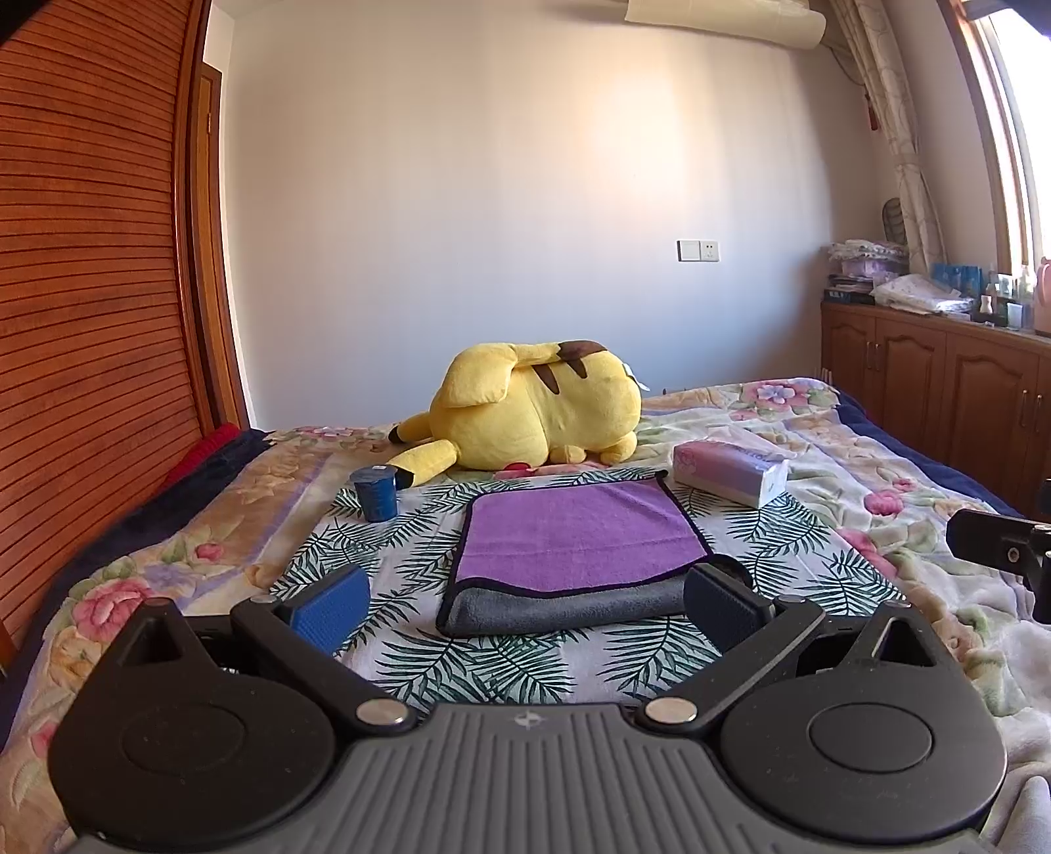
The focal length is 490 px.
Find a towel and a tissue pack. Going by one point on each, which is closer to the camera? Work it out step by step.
Towel: pixel (579, 551), depth ≈ 55.1 cm
Tissue pack: pixel (729, 469), depth ≈ 63.5 cm
Compare the depths: 55.1 < 63.5
Answer: towel
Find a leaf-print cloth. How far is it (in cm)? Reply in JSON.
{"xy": [406, 539], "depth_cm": 61.4}
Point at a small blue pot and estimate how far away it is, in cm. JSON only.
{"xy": [375, 493], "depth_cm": 64.8}
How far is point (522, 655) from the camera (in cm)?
39.4
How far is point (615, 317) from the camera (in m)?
1.823
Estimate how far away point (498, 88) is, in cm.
151.1
